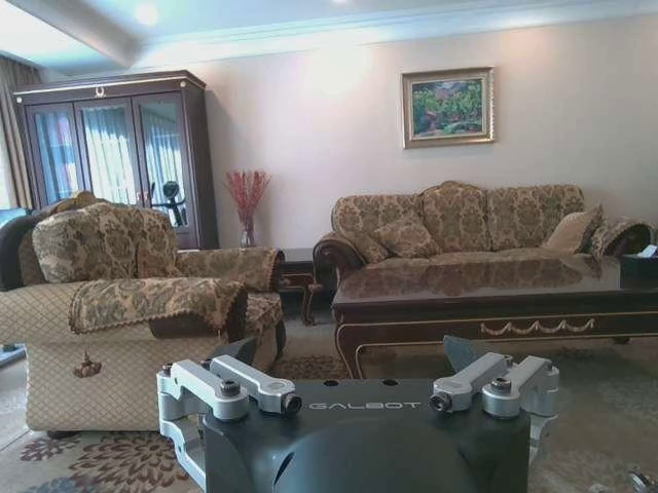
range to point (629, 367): 2.04 meters
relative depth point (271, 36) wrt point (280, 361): 1.15 meters
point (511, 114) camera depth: 3.51 meters
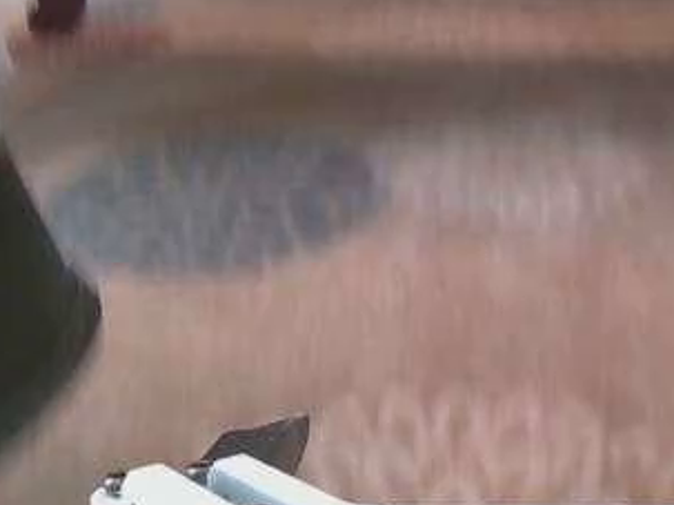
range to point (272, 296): 0.80 meters
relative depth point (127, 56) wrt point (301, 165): 0.44 meters
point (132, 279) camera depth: 0.84 meters
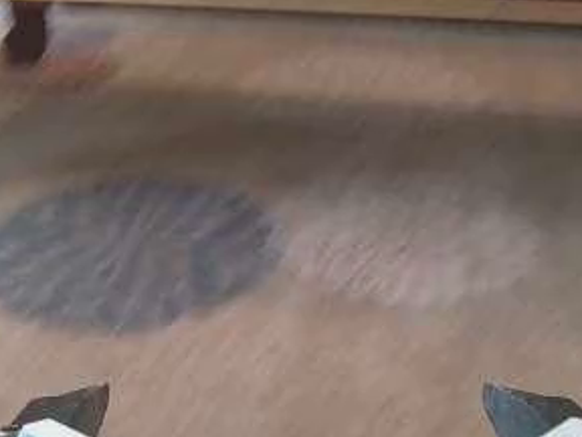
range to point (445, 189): 1.10 meters
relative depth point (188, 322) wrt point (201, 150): -0.40 meters
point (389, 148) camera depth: 1.23 meters
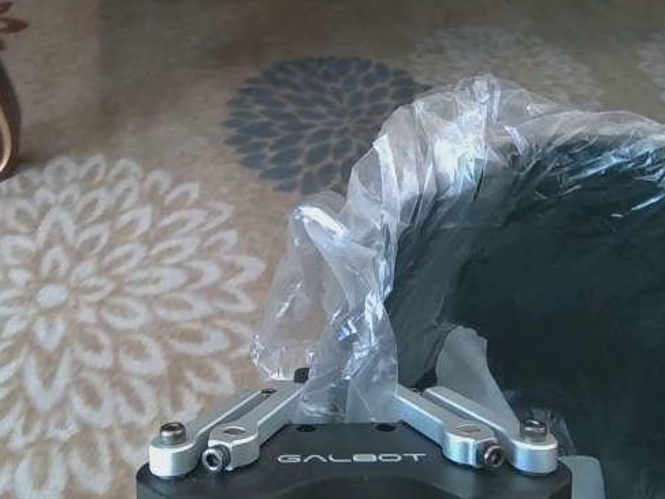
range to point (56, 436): 0.47 meters
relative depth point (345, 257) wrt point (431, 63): -0.79 meters
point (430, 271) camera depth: 0.20 meters
